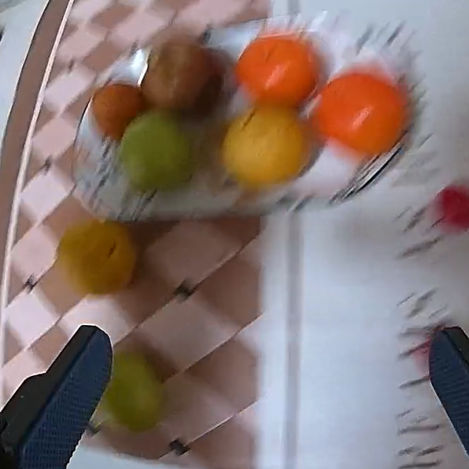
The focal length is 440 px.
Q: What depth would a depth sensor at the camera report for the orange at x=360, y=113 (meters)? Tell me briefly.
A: Roughly 0.263 meters.
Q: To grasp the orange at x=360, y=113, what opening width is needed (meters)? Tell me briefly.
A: Close to 0.060 meters.
